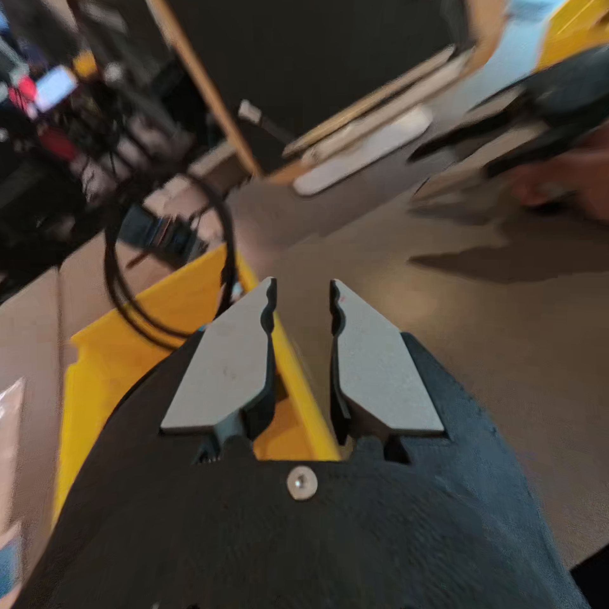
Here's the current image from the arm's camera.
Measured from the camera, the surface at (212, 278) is 0.287 m away.
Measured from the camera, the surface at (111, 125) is 2.338 m away.
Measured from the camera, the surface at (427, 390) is 0.072 m away.
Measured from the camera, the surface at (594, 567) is 0.170 m away.
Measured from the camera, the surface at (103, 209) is 2.224 m away.
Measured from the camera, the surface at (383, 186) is 0.364 m away.
